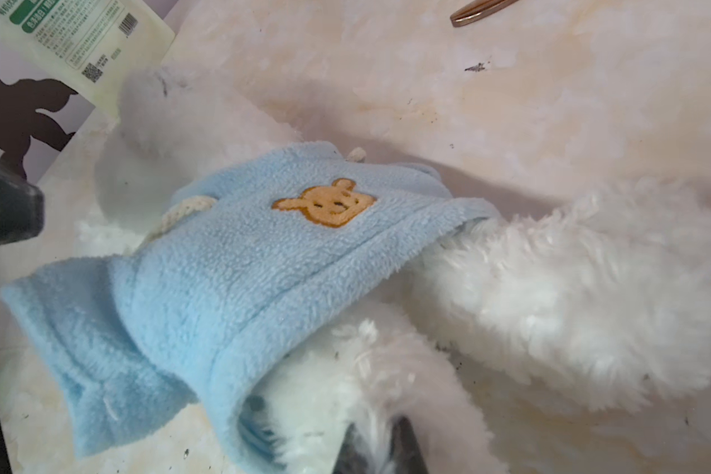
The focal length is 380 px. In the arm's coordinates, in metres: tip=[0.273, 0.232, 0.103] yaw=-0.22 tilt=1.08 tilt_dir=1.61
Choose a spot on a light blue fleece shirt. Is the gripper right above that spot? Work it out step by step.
Light blue fleece shirt: pixel (161, 328)
Where the gripper would land: (463, 453)
Gap right in the picture ≈ -0.055 m
Gap up in the picture ≈ 0.028 m
Picture right, in the arm's axes = (cos(yaw), sin(yaw)) = (cos(-0.22), sin(-0.22)) = (0.976, -0.218)
Picture up, in the arm's axes = (-sin(yaw), cos(yaw)) = (0.218, 0.976)
Move = gap right × picture right + gap up × picture up = -0.055 × (0.976, -0.218) + 0.028 × (0.218, 0.976) = (-0.048, 0.039) m
New position = tip + move = (0.273, 0.232) + (-0.048, 0.039) = (0.225, 0.271) m
Distance to move = √((-0.048)² + 0.039²) = 0.062 m
Lined up (within 0.02 m)? 0.062 ≥ 0.02, so no
